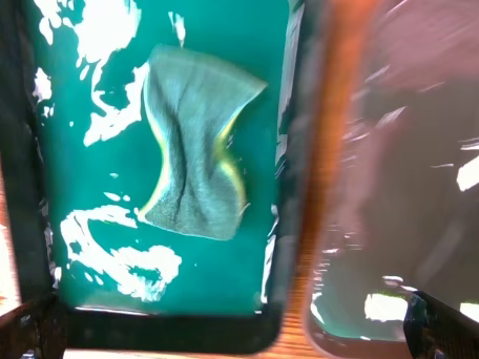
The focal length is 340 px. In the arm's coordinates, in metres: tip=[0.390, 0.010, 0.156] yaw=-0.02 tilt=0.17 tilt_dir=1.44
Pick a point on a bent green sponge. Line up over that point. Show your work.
Bent green sponge: at (199, 142)
Going straight down, the gripper lands at: (231, 182)
Error right in the picture ≈ -0.021 m
Error up in the picture ≈ 0.027 m
Picture right, in the arm's axes = (cos(yaw), sin(yaw)) = (cos(-0.02), sin(-0.02)) = (1.000, -0.020)
Picture up, in the arm's axes = (-sin(yaw), cos(yaw)) = (0.020, 1.000)
Move = error right * picture right + error up * picture up = -0.021 * (1.000, -0.020) + 0.027 * (0.020, 1.000) = (-0.020, 0.027) m
Goal = tip + move = (0.390, 0.010) + (-0.020, 0.027) = (0.370, 0.037) m
Length of the move = sqrt((-0.020)^2 + 0.027^2) = 0.034 m
Lined up before the move (within 0.02 m)? 0.034 >= 0.02, so no
